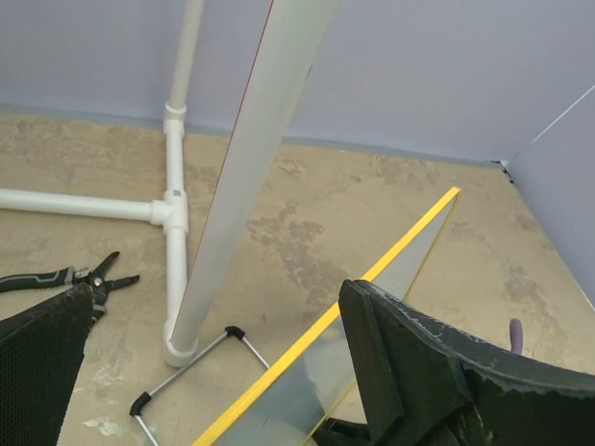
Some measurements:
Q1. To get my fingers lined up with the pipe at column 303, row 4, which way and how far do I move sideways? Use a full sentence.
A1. The sideways correction needed to align the end effector with the pipe at column 303, row 4 is 1.2 in right.

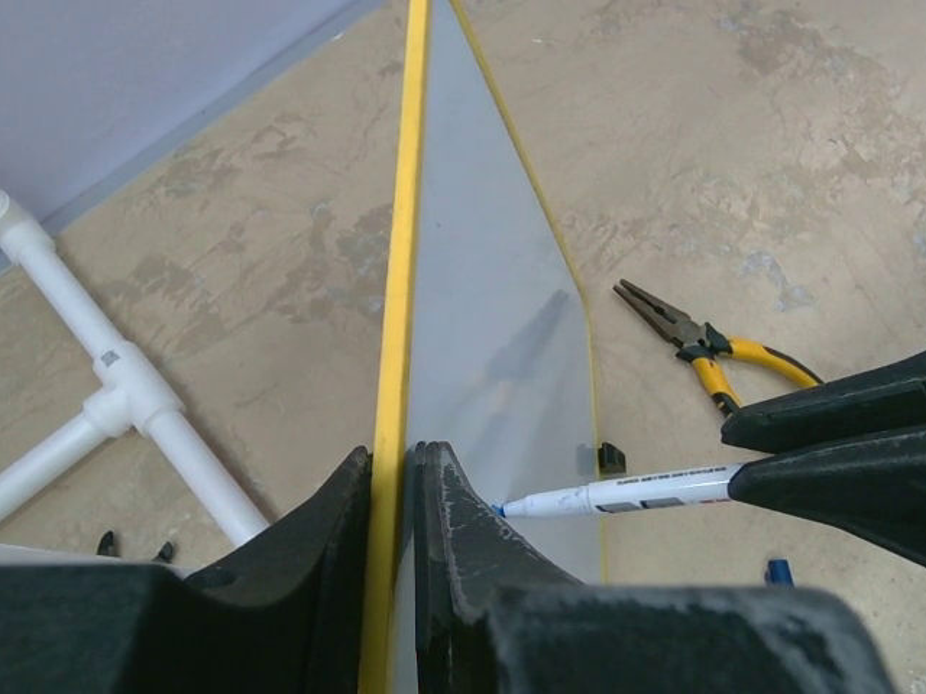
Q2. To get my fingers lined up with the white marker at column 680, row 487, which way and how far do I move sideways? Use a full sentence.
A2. The sideways correction needed to align the end effector with the white marker at column 680, row 487 is 2.9 in right.

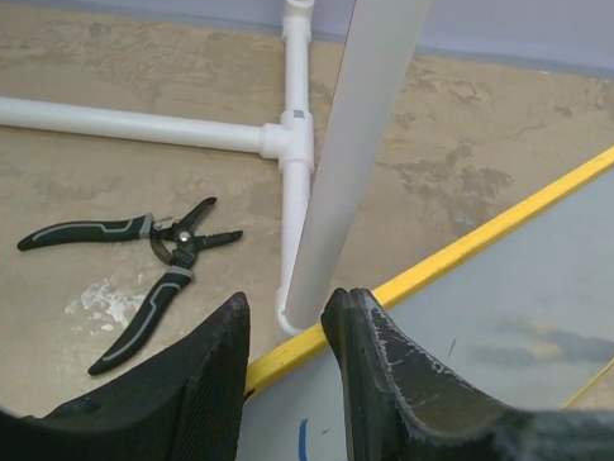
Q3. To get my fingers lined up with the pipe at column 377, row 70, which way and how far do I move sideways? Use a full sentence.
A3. The sideways correction needed to align the end effector with the pipe at column 377, row 70 is 1.0 in right.

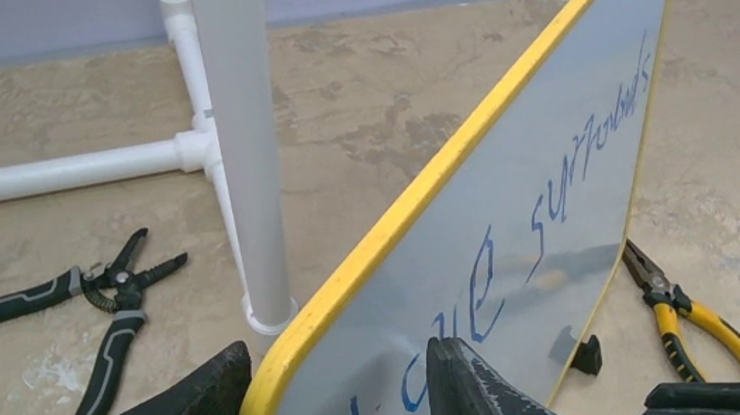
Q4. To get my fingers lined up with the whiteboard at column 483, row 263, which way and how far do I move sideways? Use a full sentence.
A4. The sideways correction needed to align the end effector with the whiteboard at column 483, row 263 is 1.7 in right.

